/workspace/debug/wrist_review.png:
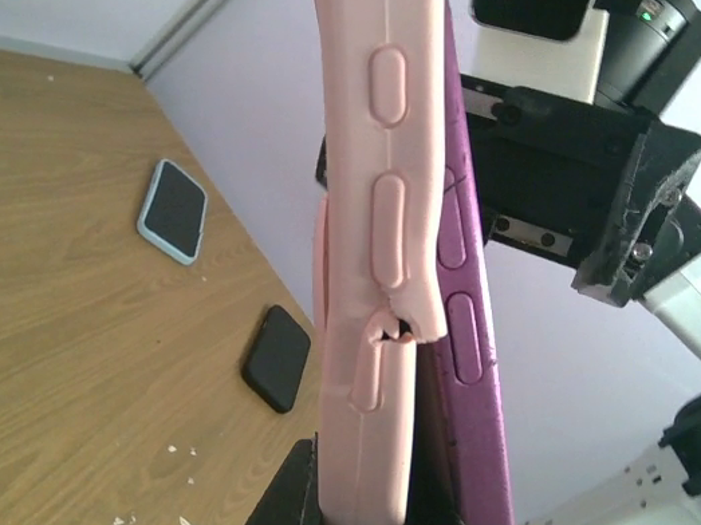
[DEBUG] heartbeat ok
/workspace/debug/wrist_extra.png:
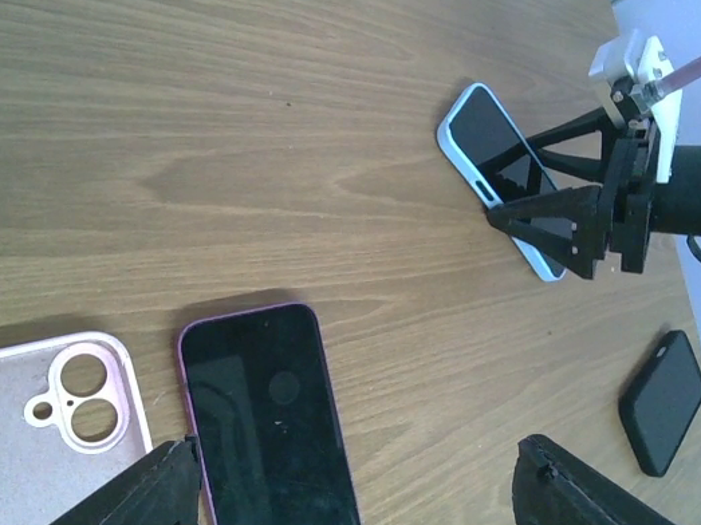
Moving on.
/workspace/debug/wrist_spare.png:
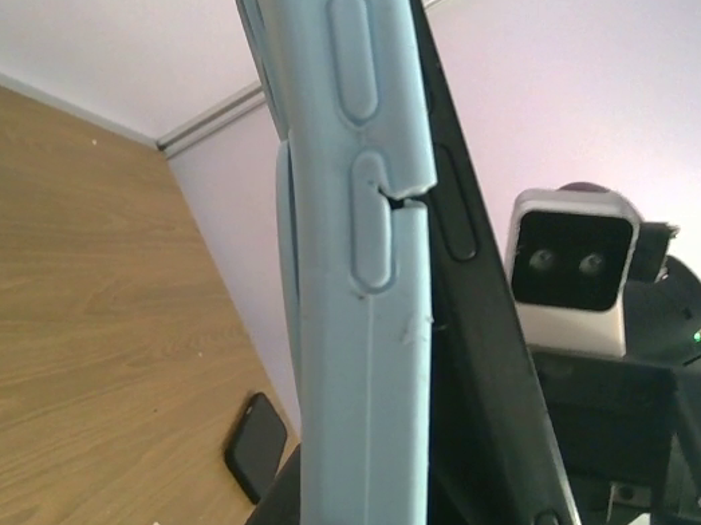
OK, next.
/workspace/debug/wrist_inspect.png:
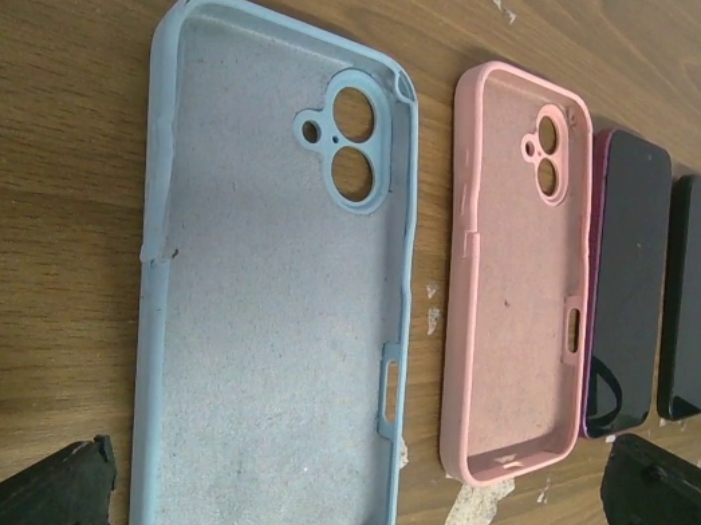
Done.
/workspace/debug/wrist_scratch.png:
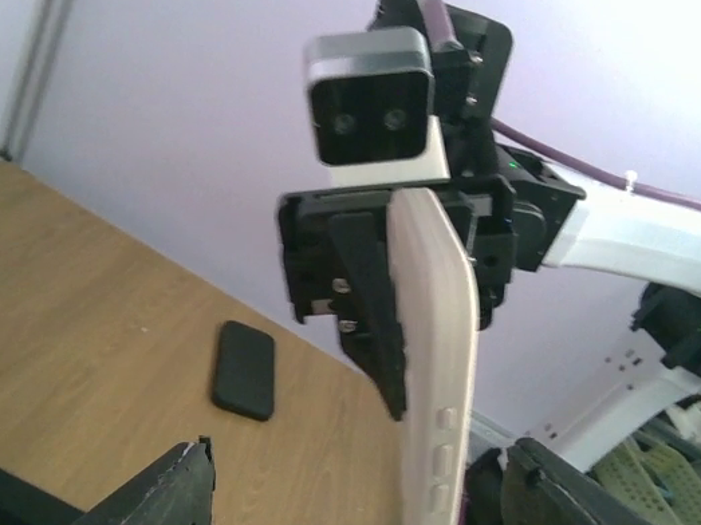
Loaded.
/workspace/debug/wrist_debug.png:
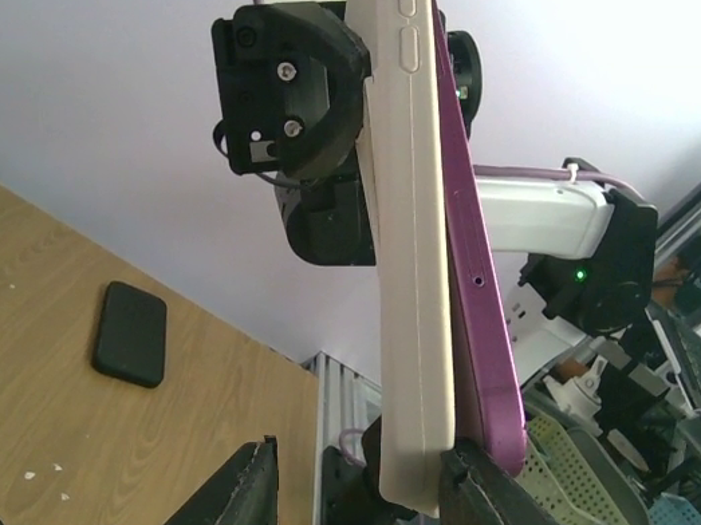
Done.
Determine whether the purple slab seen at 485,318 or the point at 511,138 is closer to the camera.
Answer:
The purple slab seen at 485,318.
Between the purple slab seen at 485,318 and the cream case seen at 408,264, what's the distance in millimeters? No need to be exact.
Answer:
20 millimeters.
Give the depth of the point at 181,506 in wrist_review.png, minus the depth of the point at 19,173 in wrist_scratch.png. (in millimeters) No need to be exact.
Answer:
-312 millimeters.
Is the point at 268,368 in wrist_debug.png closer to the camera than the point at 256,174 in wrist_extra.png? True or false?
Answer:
False.
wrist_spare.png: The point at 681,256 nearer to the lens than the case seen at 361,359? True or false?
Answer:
False.
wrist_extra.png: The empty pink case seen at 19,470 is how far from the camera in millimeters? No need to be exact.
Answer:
179 millimeters.
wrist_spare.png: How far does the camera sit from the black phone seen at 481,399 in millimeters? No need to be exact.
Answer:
68 millimeters.
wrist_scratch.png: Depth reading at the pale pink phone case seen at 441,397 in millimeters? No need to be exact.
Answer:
123 millimeters.
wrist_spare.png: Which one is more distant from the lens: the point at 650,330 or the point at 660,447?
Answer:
The point at 650,330.
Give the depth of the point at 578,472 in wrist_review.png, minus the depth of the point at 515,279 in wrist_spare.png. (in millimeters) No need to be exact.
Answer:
569 millimeters.
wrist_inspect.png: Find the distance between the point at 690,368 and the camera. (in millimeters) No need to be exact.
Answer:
314 millimeters.
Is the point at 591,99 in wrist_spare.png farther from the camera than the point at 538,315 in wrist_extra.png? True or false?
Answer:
True.
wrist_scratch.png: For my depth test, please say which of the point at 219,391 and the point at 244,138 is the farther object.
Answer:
The point at 244,138.
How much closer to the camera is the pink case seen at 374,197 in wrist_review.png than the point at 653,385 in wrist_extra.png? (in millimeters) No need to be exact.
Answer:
401 millimeters.
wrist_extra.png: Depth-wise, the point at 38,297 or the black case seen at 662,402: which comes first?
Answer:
The point at 38,297.
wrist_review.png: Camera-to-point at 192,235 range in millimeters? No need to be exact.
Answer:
625 millimeters.
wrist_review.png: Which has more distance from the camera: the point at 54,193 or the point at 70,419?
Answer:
The point at 54,193.
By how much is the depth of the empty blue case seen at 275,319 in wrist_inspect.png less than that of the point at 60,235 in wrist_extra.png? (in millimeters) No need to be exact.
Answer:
69 millimeters.
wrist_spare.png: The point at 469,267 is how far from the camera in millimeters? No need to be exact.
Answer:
70 millimeters.
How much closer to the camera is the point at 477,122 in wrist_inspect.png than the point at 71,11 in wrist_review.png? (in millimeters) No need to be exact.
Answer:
437 millimeters.
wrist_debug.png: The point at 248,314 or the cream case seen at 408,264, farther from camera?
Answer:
The point at 248,314.
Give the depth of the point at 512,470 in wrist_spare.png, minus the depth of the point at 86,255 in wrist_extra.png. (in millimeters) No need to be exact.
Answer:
-144 millimeters.
